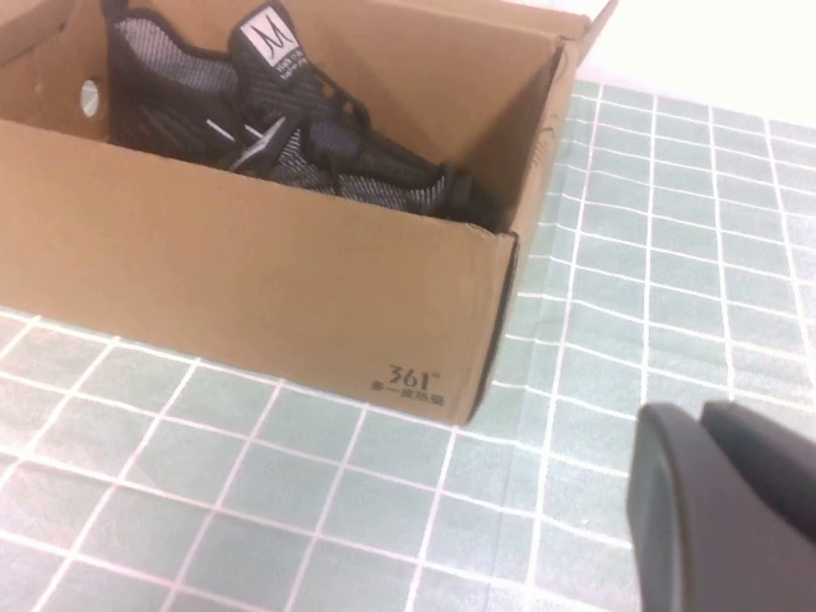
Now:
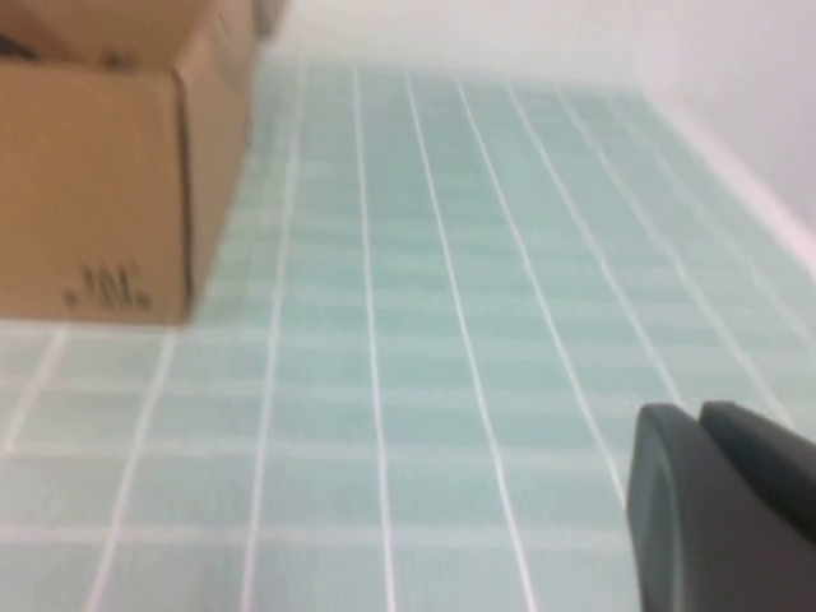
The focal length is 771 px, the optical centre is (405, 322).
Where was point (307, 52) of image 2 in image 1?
[607, 85]
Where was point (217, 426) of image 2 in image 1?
[490, 547]
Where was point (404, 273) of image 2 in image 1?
[684, 393]
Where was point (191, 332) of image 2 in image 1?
[471, 433]
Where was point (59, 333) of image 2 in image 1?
[362, 412]
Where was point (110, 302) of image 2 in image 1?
[409, 394]
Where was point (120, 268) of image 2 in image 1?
[424, 372]
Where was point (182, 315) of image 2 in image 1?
[467, 419]
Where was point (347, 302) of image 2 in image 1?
[621, 421]
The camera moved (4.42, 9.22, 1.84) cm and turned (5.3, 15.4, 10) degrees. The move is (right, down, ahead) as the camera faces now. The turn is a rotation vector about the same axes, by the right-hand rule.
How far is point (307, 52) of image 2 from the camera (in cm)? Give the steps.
In image 1: (607, 85)
Lens distortion: small
Corrected for the turn = (607, 85) rotated by (-5.3, -15.4, -10) degrees = (358, 154)
Shift in y = 154 - 52 = 102 px
Pixels from centre = 154 - 322 = -168 px
Depth = (focal length * move down - pixels from centre * move ahead) / shift = (771 * 9.22 - (-168) * 1.84) / 102 = (7108.62 - (-309.12)) / 102 = 7417.74 / 102 = 72.7 cm
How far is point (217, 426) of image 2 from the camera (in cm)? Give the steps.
In image 1: (490, 547)
Lens distortion: small
Corrected for the turn = (490, 547) rotated by (-5.3, -15.4, -10) degrees = (327, 626)
Shift in y = 626 - 426 = 200 px
Pixels from centre = 626 - 322 = 304 px
Depth = (focal length * move down - pixels from centre * move ahead) / shift = (771 * 9.22 - 304 * 1.84) / 200 = (7108.62 - 559.36) / 200 = 6549.26 / 200 = 32.7 cm
